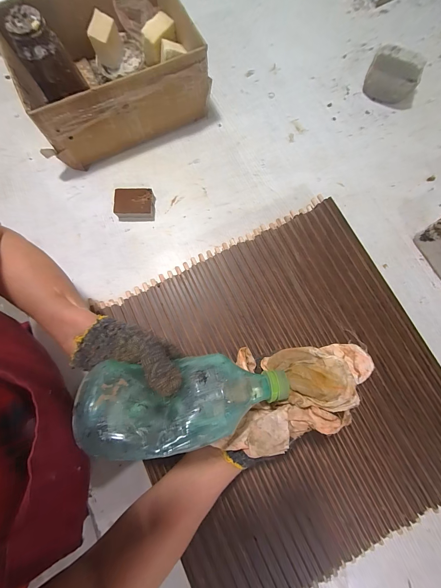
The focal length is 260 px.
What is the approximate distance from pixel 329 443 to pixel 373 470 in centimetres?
7.0

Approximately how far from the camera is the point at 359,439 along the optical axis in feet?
1.20

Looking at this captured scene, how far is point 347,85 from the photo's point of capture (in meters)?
0.57

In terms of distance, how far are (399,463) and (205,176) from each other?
0.58 meters

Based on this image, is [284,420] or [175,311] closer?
[284,420]

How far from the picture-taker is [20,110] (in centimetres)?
55.3

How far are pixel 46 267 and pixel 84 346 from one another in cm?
11.9

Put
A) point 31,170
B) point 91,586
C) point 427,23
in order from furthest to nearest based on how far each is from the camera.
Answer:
point 427,23 > point 31,170 > point 91,586

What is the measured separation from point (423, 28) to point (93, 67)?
784mm

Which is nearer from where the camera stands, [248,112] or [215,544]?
[215,544]

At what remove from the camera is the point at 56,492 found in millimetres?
210

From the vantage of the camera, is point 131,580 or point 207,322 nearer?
point 131,580

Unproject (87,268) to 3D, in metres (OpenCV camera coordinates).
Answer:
(-0.250, -0.048, 0.480)

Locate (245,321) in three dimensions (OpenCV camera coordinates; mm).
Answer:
(40, 43, 408)

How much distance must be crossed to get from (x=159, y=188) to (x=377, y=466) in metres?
0.59

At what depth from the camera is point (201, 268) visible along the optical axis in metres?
0.42

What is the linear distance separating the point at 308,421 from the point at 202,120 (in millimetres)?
592

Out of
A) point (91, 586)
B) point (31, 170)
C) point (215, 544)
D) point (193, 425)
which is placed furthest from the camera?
point (31, 170)

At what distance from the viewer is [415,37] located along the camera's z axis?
0.60 meters

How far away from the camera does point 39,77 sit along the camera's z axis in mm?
445

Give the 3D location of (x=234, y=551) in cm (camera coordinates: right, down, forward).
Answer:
(1.9, 34.3, 33.9)

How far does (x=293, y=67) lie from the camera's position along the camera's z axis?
584 millimetres

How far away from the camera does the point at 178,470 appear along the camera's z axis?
30.9 cm
